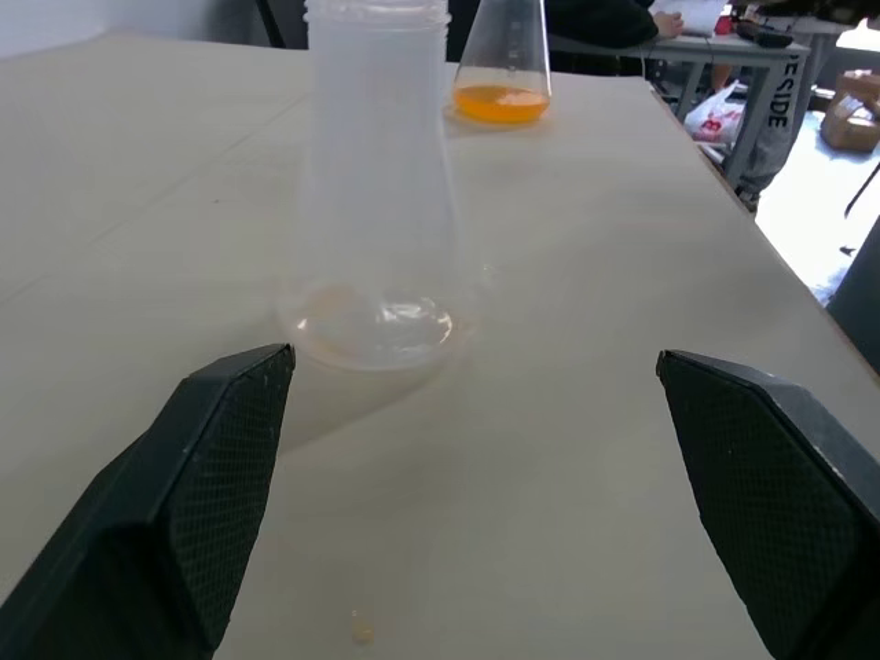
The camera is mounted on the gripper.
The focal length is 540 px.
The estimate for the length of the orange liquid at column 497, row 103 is 8.8 centimetres.
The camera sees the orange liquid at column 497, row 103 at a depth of 49.9 centimetres.
